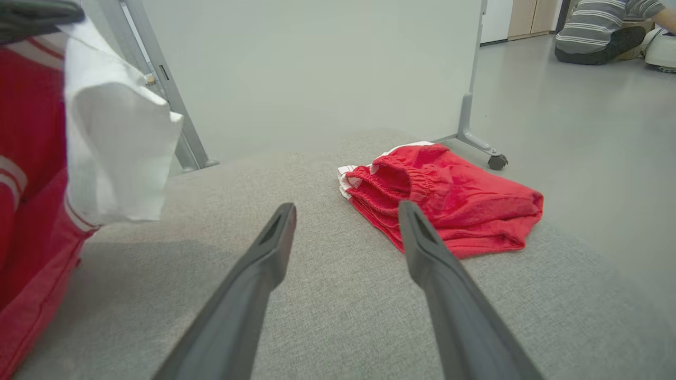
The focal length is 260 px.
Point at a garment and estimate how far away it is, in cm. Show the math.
Pixel: (482, 210)
Edge pixels: (357, 166), (522, 247)
Size in pixels = sqrt((522 - 357)^2 + (247 - 166)^2) = 184 px
Actual size ≈ 18.0 cm
Depth = focal length * actual size / size in pixels = 260 * 18.0 / 184 = 25.4 cm
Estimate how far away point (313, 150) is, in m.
0.425
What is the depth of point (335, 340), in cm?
18.4
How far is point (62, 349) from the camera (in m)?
0.193
